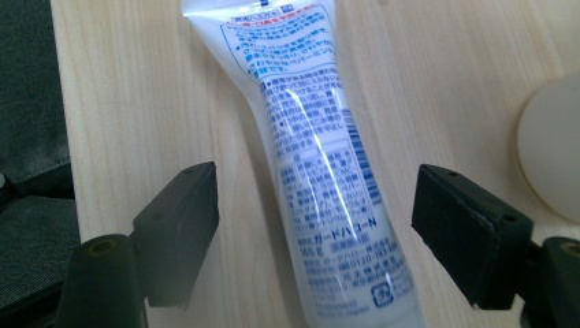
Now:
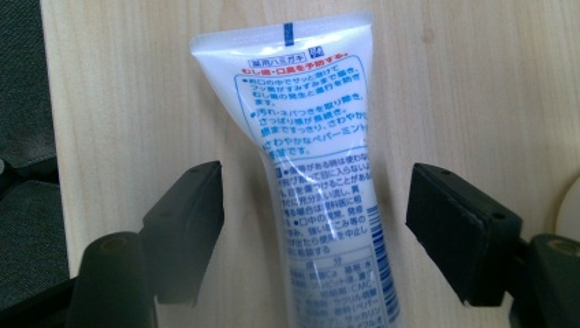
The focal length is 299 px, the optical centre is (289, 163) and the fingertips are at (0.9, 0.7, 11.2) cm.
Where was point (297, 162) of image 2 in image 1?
[278, 76]
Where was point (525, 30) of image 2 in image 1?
out of view
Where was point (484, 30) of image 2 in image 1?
out of view
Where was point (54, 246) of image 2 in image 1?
[55, 248]
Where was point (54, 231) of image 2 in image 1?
[55, 234]
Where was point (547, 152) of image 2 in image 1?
[499, 86]
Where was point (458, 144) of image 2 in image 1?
[421, 84]
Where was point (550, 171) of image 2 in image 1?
[504, 101]
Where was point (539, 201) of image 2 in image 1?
[500, 128]
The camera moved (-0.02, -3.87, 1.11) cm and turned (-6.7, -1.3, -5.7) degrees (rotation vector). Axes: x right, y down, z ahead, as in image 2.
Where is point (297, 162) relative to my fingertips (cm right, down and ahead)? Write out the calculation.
Match in image 1: (278, 76)
Lens distortion: small
Corrected for the turn = (278, 76) rotated by (6.7, 1.3, 5.7) degrees = (295, 36)
Disparity in y = 36 - 162 = -126 px
Pixels from centre = 36 - 163 = -127 px
Depth = (focal length · move down - pixels from centre · move ahead) / disparity = (299 · (-3.87) - (-127) · 1.11) / (-126) = (-1157.13 - (-140.97)) / (-126) = -1016.16 / (-126) = 8.1 cm
Right of the camera = (x - centre x) · depth / focal length = (297 - 289) · 8.1 / 299 = 0.2 cm
Down from the camera = (y - centre y) · depth / focal length = (162 - 163) · 8.1 / 299 = 0.0 cm
From the fingertips = (right, down, depth) - fingertips = (0.2, 0.0, 8.1) - (0.9, 0.7, 11.2) = (-0.7, -0.7, -3.1) cm
Between the fingers? maybe
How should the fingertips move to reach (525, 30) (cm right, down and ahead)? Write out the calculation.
Match in image 1: out of view, so can't triangulate
Estimated depth ≈ 12.5 cm
Right of the camera = (x - centre x) · depth / focal length = (525 - 289) · 12.5 / 299 = 9.9 cm
Down from the camera = (y - centre y) · depth / focal length = (30 - 163) · 12.5 / 299 = -5.6 cm
From the fingertips = (right, down, depth) - fingertips = (9.9, -5.6, 12.5) - (0.9, 0.7, 11.2) = (9.0, -6.3, 1.3) cm
Between the fingers? no
